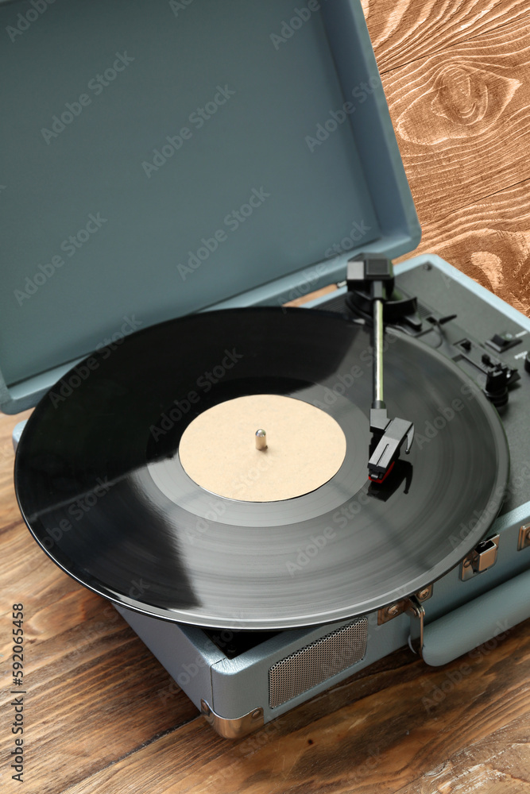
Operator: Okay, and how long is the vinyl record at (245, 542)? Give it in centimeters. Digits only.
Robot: 29.5
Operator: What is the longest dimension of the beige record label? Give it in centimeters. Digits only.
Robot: 10.4
